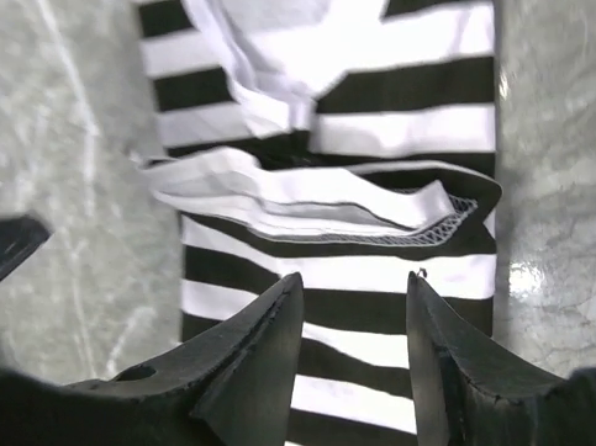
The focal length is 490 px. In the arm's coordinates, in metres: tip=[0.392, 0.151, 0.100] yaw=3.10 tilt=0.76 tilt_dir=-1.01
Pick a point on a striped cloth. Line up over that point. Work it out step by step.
Striped cloth: pixel (369, 195)
Spot straight below the gripper: (421, 242)
Error right in the picture ≈ -0.022 m
Error up in the picture ≈ 0.018 m
Picture right, in the arm's axes = (cos(yaw), sin(yaw)) = (cos(3.10), sin(3.10)) = (-0.999, 0.042)
Picture up, in the arm's axes = (-sin(yaw), cos(yaw)) = (-0.042, -0.999)
Move = error right · picture right + error up · picture up = -0.022 · (-0.999, 0.042) + 0.018 · (-0.042, -0.999) = (0.021, -0.019) m
New position = tip + move = (0.392, 0.151) + (0.021, -0.019) = (0.413, 0.132) m
Length of the move = √(0.021² + (-0.019)²) = 0.028 m
Lined up already (within 0.02 m)? 0.028 ≥ 0.02, so no
